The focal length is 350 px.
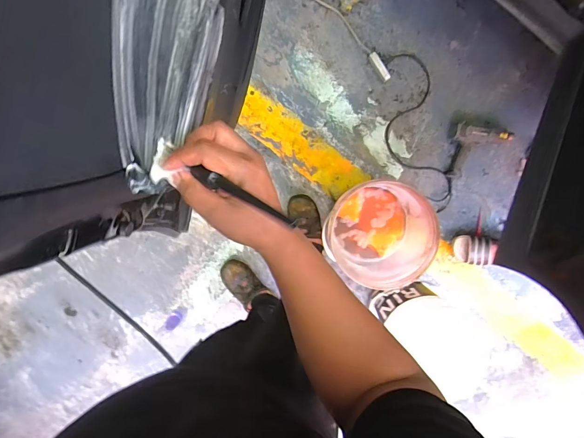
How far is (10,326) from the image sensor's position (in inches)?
54.53

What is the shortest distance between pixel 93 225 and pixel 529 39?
4.629 feet

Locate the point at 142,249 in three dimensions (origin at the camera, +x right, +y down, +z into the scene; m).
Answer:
(-0.546, 0.113, 1.329)

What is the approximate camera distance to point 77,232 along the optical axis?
0.35m

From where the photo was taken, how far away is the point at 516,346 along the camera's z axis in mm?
1334

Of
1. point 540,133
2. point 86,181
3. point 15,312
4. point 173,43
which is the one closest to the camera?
point 86,181

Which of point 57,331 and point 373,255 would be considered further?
point 57,331

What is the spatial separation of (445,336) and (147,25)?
1.55m

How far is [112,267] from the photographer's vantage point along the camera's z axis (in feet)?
4.39

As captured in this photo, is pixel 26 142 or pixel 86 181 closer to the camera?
pixel 26 142

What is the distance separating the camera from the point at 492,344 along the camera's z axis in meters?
1.38

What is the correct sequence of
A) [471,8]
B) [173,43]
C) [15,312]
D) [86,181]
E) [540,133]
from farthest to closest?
[15,312] > [471,8] > [540,133] > [173,43] > [86,181]

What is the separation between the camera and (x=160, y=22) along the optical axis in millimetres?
341

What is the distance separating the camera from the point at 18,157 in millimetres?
235

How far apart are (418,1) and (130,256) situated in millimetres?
1370

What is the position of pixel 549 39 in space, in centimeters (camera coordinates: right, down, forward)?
(70.0, -48.8, 89.1)

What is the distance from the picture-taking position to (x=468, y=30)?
3.817 feet

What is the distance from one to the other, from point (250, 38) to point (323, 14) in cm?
68.7

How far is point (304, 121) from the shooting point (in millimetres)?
1238

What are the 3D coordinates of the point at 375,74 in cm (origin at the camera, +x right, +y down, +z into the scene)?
(29.6, -50.6, 119.9)

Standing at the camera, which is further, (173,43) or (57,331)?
(57,331)

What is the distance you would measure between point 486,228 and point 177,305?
1197mm

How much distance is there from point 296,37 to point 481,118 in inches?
28.85
